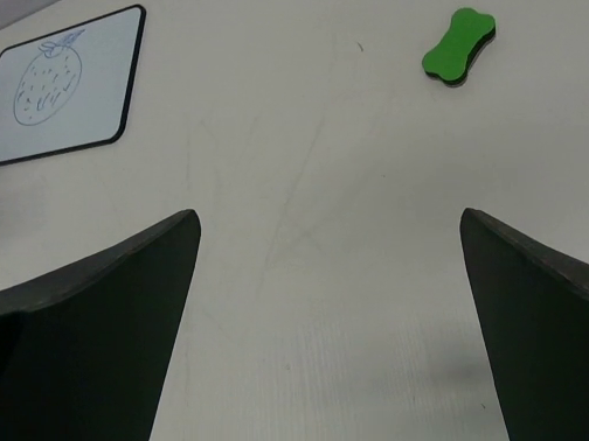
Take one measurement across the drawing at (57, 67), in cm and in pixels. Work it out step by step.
True size ≈ 16.1 cm
Endpoints: (24, 125), (80, 29)
Size in the image = sqrt((80 - 24)^2 + (125 - 29)^2) = 111 px
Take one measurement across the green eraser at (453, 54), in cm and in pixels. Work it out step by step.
True size ≈ 7.3 cm
Endpoints: (437, 79), (481, 14)
Size in the image = sqrt((481 - 437)^2 + (79 - 14)^2) = 78 px
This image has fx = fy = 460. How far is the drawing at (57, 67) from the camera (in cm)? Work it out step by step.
Distance = focal length * true size / size in the image = 460 * 16.1 / 111 = 66.7 cm
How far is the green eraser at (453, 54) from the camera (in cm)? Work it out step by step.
Distance = focal length * true size / size in the image = 460 * 7.3 / 78 = 43.1 cm
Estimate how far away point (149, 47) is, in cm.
60.0
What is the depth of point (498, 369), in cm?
11.9
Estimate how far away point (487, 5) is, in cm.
43.1
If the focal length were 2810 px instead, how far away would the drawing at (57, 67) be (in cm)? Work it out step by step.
Distance = focal length * true size / size in the image = 2810 * 16.1 / 111 = 407.6 cm
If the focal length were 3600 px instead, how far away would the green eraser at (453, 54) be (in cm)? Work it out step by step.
Distance = focal length * true size / size in the image = 3600 * 7.3 / 78 = 336.9 cm
